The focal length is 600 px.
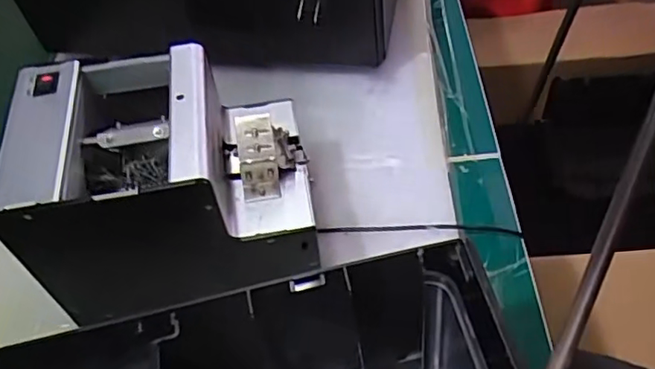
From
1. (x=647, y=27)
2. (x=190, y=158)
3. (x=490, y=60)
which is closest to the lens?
(x=190, y=158)

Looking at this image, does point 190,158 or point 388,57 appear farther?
point 388,57

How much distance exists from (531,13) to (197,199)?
102.1cm

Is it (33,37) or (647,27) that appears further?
(647,27)

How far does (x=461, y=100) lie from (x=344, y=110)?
11.1cm

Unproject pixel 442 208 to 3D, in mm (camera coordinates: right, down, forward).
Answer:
(91, 19, 470)

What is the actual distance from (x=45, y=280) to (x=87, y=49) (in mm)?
305

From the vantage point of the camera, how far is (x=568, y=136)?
1.104m

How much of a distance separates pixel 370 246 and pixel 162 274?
158mm

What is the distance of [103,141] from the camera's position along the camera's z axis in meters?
0.383

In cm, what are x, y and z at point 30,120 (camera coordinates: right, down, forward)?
(-18.3, -3.9, 37.5)

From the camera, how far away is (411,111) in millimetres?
549

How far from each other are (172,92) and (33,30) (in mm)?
313

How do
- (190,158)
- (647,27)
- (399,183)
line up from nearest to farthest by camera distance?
(190,158) < (399,183) < (647,27)

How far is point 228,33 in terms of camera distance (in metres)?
0.552

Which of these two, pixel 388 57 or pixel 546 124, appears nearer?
pixel 388 57

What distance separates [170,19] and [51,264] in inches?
10.63

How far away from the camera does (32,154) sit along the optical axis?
35.5 centimetres

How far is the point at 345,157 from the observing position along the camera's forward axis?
0.520 meters

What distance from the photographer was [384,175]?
19.94 inches

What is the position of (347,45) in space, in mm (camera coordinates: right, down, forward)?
(19, -128, 547)

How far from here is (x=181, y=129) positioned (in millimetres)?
363

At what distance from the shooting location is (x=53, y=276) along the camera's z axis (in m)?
0.384
